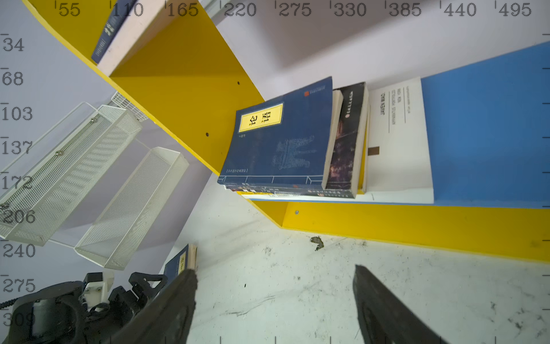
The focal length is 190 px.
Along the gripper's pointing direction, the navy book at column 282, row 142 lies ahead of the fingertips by 18.7 centimeters.
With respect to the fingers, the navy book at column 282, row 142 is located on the right.
